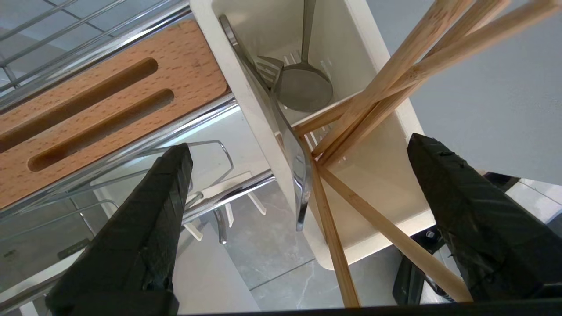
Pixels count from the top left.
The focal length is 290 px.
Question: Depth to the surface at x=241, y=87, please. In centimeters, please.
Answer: around 16 cm

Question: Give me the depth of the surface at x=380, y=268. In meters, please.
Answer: around 0.74 m

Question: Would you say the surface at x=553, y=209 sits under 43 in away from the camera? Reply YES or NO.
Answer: YES

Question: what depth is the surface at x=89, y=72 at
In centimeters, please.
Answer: around 16 cm

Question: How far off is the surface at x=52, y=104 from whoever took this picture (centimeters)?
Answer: around 16 cm

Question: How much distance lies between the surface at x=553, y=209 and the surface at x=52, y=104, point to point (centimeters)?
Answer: around 68 cm

